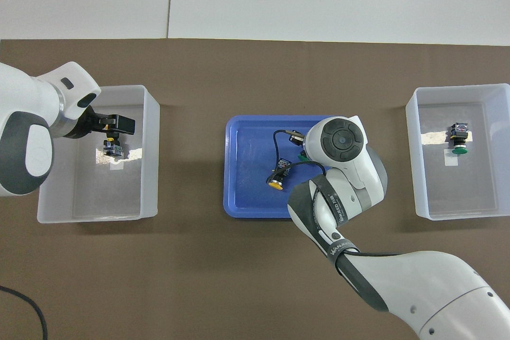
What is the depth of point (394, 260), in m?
0.45
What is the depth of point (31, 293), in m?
0.82
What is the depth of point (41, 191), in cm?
76.2
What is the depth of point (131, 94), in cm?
85.7
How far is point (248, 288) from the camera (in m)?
0.84
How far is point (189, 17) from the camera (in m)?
0.94
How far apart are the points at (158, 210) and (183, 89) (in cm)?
33.5
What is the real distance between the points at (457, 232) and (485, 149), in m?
0.24
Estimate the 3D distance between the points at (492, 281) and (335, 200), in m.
0.58
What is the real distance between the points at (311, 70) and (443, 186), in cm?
48.4
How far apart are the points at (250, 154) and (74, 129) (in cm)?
41.0
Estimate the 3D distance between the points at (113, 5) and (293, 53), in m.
0.54
